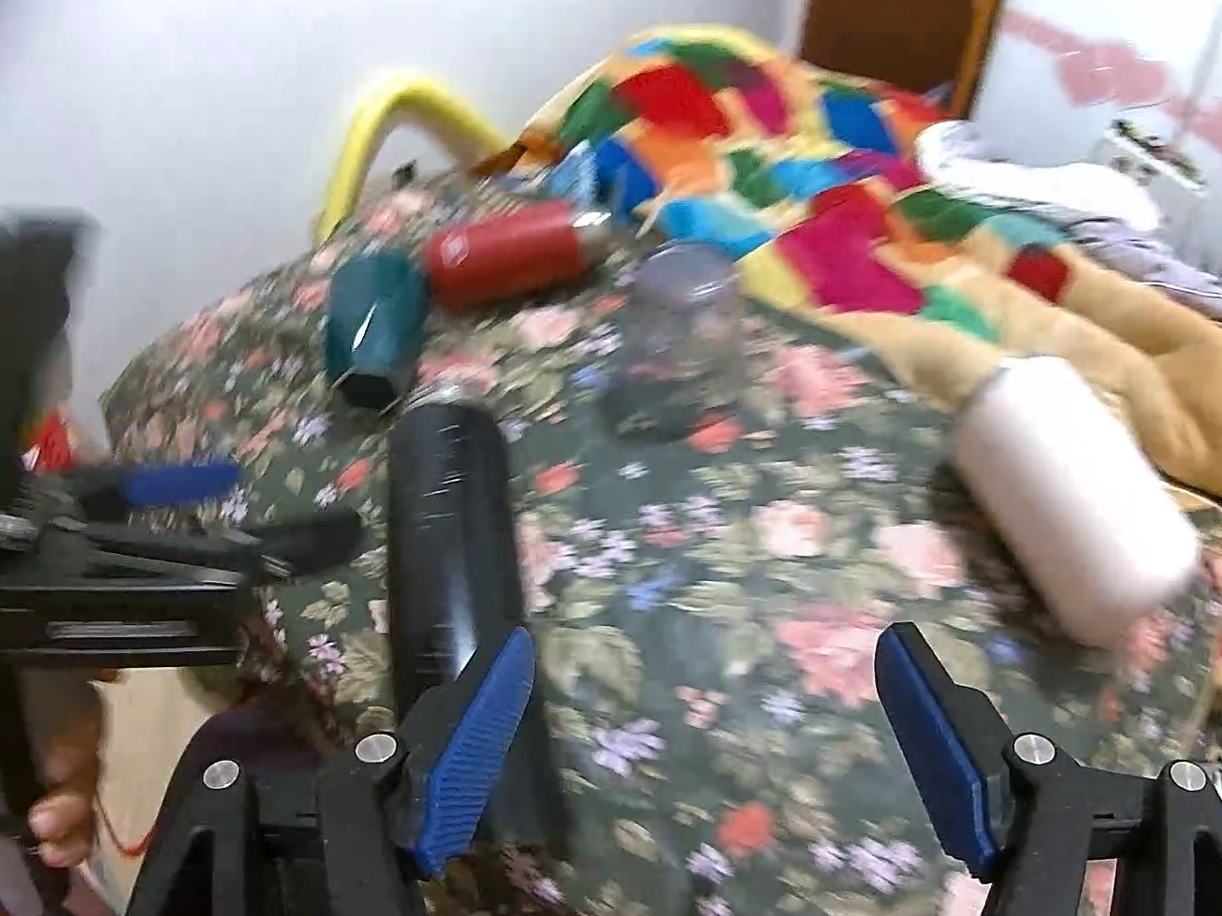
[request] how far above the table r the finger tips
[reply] The drop is 0.121m.
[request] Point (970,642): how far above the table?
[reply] It's 0.000m up.
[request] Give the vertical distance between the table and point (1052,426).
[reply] Its height is 0.077m.
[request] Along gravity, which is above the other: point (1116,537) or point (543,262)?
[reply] It's point (1116,537).
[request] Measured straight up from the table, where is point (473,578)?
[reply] It's 0.055m up.
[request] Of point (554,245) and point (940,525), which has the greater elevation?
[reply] It's point (554,245).
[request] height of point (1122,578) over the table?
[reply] It's 0.066m up.
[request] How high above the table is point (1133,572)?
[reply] It's 0.070m up.
